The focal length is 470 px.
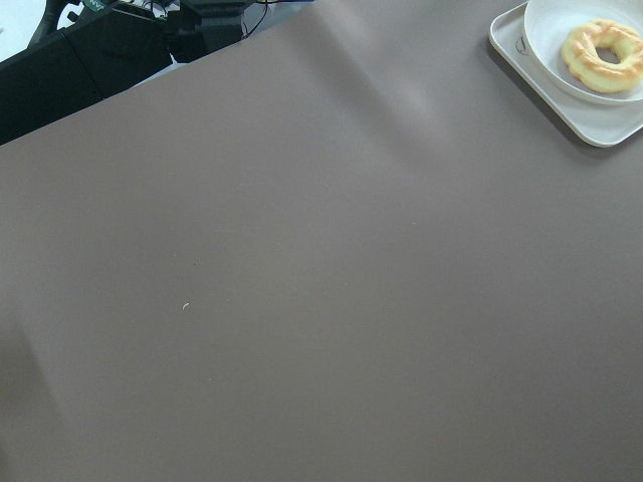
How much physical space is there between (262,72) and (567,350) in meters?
0.46

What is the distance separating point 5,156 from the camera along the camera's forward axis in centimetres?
51.3

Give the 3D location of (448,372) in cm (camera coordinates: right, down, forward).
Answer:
(12.3, 12.4, 45.3)

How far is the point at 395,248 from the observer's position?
49.5 cm

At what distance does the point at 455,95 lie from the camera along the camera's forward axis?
568 mm

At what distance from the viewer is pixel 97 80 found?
585 millimetres

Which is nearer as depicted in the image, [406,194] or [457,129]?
[406,194]

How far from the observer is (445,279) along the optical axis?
1.592ft

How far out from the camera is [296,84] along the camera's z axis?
563 millimetres

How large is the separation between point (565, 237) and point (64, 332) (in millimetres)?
524

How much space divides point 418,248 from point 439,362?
118 mm

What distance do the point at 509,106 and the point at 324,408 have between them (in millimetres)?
412

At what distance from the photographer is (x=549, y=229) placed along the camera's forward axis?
0.51 metres

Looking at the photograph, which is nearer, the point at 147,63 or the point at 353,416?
the point at 353,416

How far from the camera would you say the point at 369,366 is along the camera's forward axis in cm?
45.1

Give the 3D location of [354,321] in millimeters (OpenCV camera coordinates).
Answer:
(32, 78, 466)

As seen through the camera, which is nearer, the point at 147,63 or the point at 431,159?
the point at 431,159

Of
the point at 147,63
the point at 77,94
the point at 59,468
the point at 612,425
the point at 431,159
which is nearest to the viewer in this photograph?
the point at 59,468

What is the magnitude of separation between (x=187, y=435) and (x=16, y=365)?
17.6 centimetres

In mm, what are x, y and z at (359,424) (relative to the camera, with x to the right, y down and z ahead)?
(34, 167, 433)

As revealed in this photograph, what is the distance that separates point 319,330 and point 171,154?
0.845 ft

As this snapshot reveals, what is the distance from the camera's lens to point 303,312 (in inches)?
18.39

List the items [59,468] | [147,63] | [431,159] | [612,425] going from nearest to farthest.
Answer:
[59,468] → [612,425] → [431,159] → [147,63]
